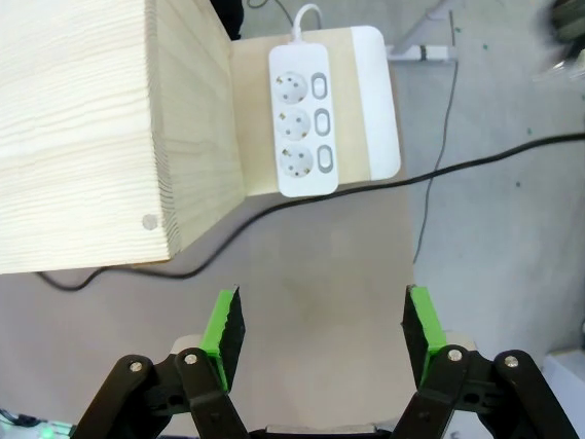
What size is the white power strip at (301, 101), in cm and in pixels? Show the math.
Real size ≈ 17.7 cm
Opposite edges: (298, 42), (308, 195)
Size in the image = √((308 - 298)² + (195 - 42)²) = 153 px
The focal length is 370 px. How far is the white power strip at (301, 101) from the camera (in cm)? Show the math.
Distance from the camera = focal length · real size / size in the image = 370 · 17.7 / 153 = 42.8 cm
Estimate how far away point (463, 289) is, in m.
1.507
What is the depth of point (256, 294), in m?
0.522
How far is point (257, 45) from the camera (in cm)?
44.0
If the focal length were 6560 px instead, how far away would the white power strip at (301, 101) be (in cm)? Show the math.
Distance from the camera = focal length · real size / size in the image = 6560 · 17.7 / 153 = 758.9 cm
